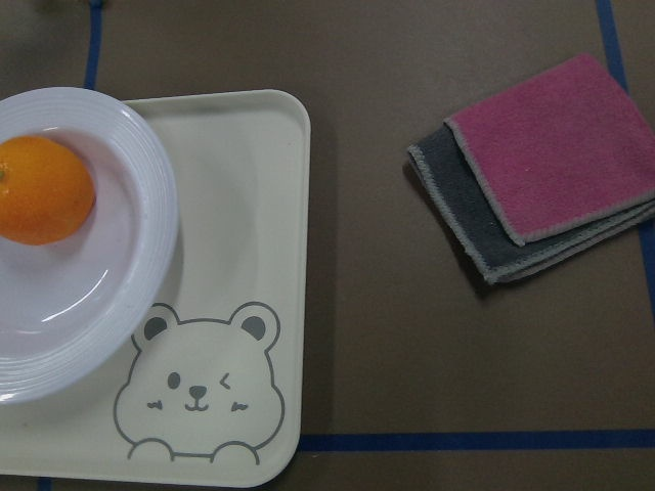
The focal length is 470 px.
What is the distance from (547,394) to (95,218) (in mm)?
321

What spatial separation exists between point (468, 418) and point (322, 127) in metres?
0.217

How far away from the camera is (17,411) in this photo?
0.321 meters

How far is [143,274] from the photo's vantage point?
312mm

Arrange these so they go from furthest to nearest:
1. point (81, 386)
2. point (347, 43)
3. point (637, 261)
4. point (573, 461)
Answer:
point (347, 43)
point (81, 386)
point (637, 261)
point (573, 461)

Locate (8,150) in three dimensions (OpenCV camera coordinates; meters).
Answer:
(-0.208, -0.061, 0.307)

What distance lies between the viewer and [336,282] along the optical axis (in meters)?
0.312

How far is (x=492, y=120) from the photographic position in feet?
1.025

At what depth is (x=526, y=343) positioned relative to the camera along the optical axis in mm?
287

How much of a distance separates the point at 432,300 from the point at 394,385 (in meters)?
0.058

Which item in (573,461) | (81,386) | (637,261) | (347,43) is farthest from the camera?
(347,43)

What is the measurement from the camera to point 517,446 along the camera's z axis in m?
0.273

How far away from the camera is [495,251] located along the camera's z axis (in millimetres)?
296

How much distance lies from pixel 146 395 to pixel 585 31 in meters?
0.391

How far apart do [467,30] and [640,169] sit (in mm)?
153

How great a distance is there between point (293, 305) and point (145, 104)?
0.193 metres

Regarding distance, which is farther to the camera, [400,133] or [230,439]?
[400,133]

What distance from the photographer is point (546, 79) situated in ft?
1.044

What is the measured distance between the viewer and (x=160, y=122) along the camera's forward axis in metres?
0.363

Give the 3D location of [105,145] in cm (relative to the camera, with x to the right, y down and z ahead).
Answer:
(-15.7, -6.9, 33.3)

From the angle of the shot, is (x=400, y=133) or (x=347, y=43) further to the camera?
(x=347, y=43)

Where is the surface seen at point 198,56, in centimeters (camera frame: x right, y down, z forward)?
(-10.3, -14.8, 37.4)

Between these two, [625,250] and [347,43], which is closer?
[625,250]
